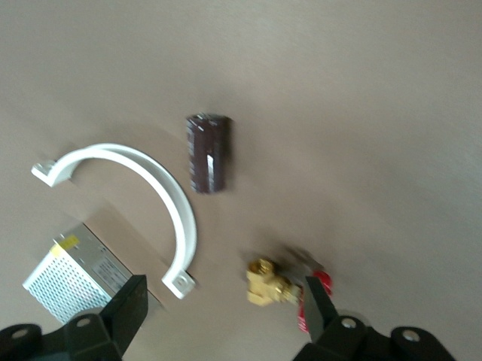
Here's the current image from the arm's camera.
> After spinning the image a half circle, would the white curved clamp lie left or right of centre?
right
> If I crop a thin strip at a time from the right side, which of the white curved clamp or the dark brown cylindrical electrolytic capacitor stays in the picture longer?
the white curved clamp
